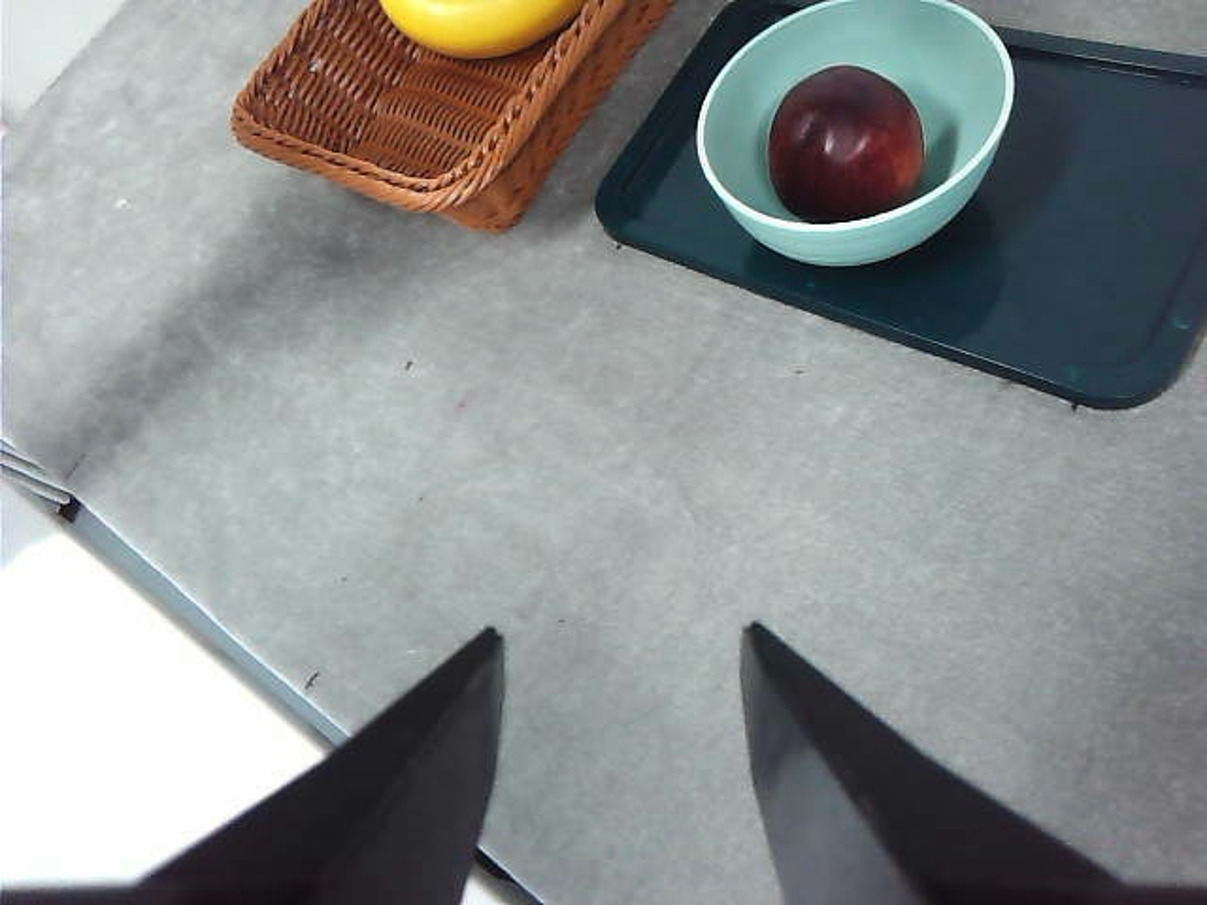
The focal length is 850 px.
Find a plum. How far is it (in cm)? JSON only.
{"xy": [847, 142], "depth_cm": 33.1}
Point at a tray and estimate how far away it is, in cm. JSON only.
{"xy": [1104, 247], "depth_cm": 33.5}
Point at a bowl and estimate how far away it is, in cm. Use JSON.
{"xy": [749, 78], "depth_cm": 37.0}
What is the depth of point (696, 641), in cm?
32.5
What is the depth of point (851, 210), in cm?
34.5
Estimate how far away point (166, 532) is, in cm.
43.8
